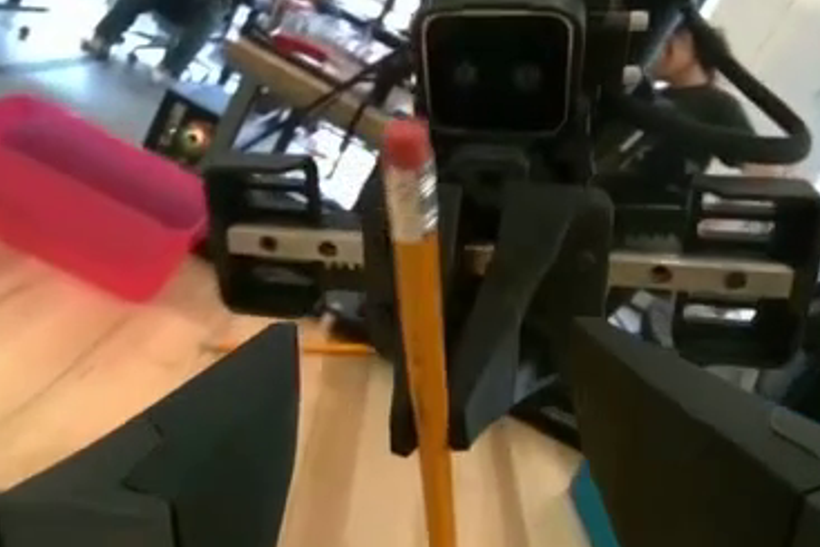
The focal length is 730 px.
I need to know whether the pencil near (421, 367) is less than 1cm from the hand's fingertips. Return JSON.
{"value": false}

